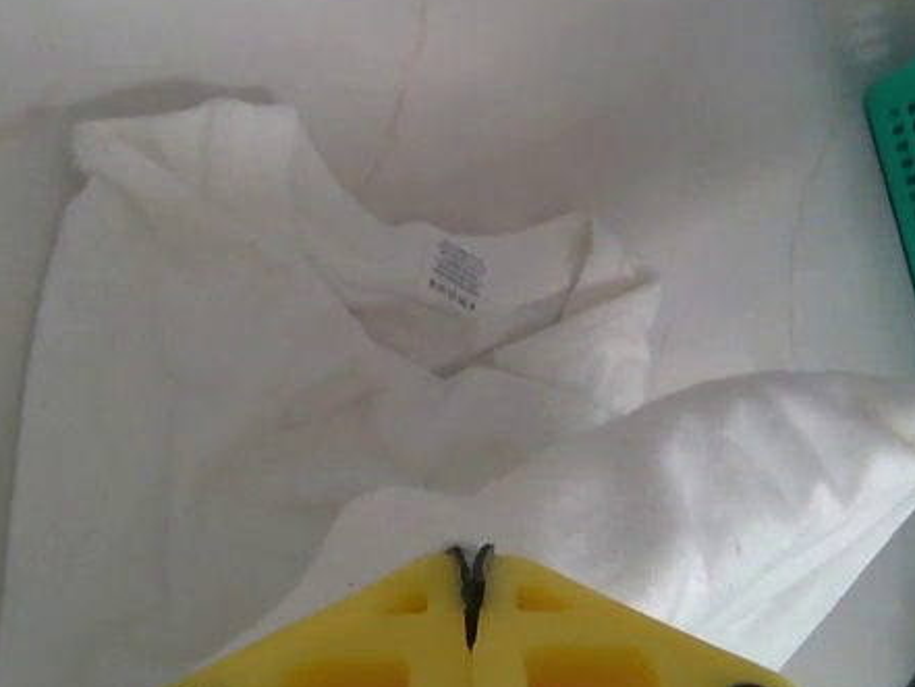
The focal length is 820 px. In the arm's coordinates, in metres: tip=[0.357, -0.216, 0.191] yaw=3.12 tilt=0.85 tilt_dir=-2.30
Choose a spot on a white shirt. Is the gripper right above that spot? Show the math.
White shirt: at (272, 405)
Going straight down, the gripper lands at: (116, 501)
Offset right in the picture ≈ 0.046 m
Offset up in the picture ≈ 0.027 m
Picture right, in the arm's axes = (cos(yaw), sin(yaw)) = (cos(3.12), sin(3.12)) = (-1.000, 0.022)
Picture up, in the arm's axes = (-sin(yaw), cos(yaw)) = (-0.022, -1.000)
Move = offset right × picture right + offset up × picture up = 0.046 × (-1.000, 0.022) + 0.027 × (-0.022, -1.000) = (-0.047, -0.026) m
Goal = tip + move = (0.357, -0.216) + (-0.047, -0.026) = (0.310, -0.242) m
Length of the move = √((-0.047)² + (-0.026)²) = 0.054 m
Lined up (within 0.02 m)? 0.054 ≥ 0.02, so no
